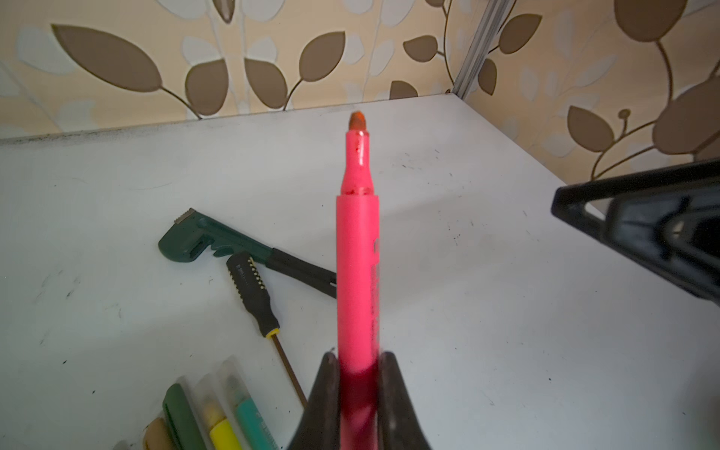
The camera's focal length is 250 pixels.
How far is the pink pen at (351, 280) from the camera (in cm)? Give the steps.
Physical size ~ 1.4 cm
Edges: (336, 280), (378, 280)
Size in pixels = 378 - 336 = 42 px
Depth = focal length * physical size / size in pixels = 250 * 1.4 / 42 = 8.3 cm
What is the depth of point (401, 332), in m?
0.281
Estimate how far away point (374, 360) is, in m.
0.085
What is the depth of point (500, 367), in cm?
27.6
